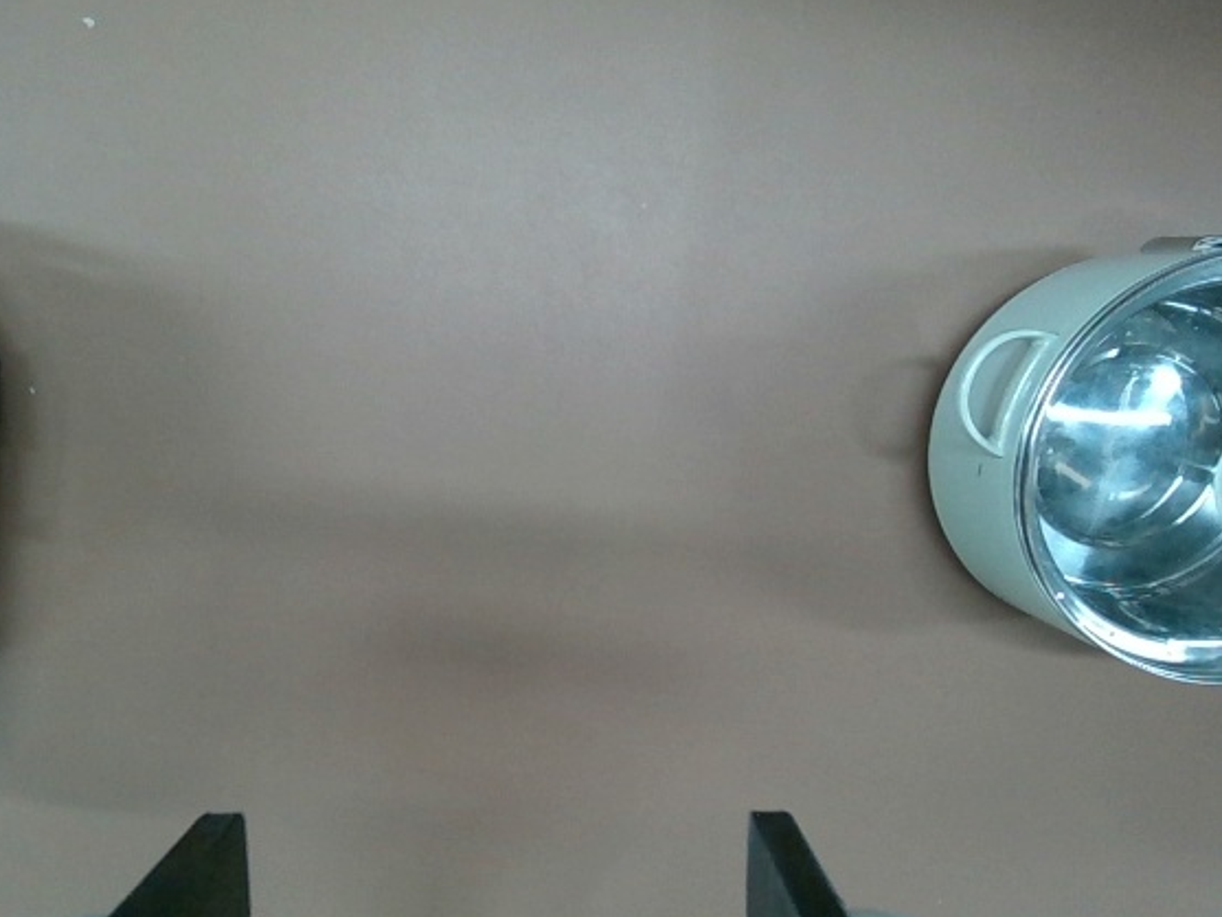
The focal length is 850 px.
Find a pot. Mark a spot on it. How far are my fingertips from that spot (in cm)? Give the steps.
Where the fingertips would meet: at (499, 831), depth ≈ 16.4 cm
Pot: at (975, 479), depth ≈ 51.2 cm
Forward = object depth - fingertip depth = 51.2 - 16.4 = 34.8 cm
Right of the fingertips ≈ 26.6 cm
Down from the fingertips ≈ -8.1 cm
Total distance = √(forward² + right² + down²) = √(34.8² + 26.6² + (-8.1)²) = 44.5 cm
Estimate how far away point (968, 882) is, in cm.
65.8
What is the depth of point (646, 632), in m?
0.62
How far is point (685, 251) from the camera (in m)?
0.57
